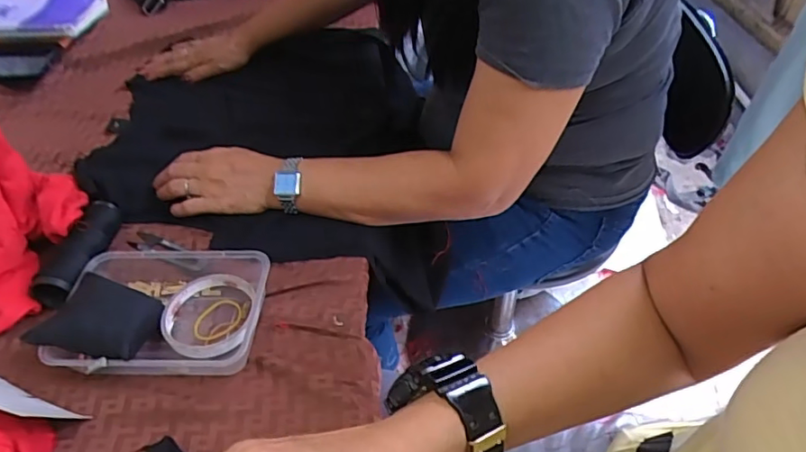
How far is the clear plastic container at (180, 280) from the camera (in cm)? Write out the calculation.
Opposite edges: (40, 345), (252, 345)
True size ≈ 18.9 cm
Size in the image = 252 − 40 = 212 px
Focal length ≈ 540 px
Depth = focal length × true size ÷ size in the image = 540 × 18.9 ÷ 212 = 48.1 cm
